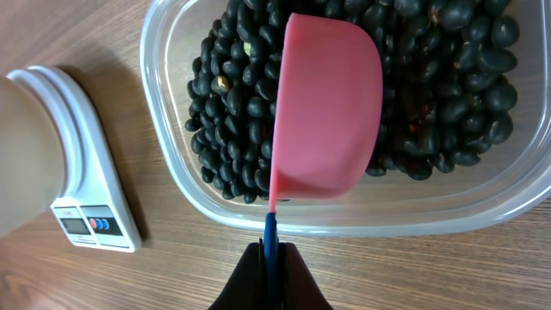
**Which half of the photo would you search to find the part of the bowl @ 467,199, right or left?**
Right

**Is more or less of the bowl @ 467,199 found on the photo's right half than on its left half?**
More

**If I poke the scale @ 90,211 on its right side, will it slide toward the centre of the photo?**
No

